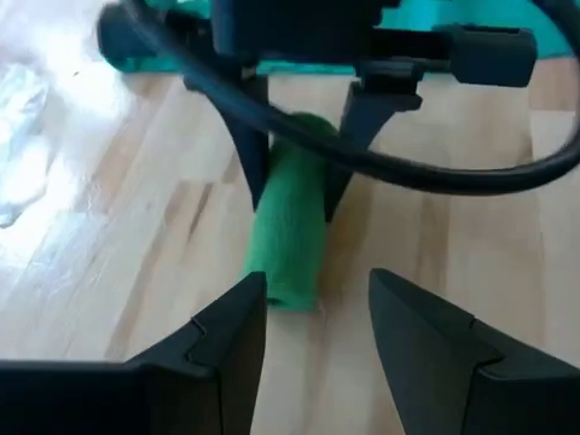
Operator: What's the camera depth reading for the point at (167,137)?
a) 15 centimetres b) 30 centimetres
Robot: b) 30 centimetres
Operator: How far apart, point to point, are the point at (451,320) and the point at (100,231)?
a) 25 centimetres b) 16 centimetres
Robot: a) 25 centimetres
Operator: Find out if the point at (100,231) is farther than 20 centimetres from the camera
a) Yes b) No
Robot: a) Yes
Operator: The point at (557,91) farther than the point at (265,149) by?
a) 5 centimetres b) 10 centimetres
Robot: a) 5 centimetres
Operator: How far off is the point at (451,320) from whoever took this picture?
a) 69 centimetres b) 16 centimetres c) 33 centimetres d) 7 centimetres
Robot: d) 7 centimetres
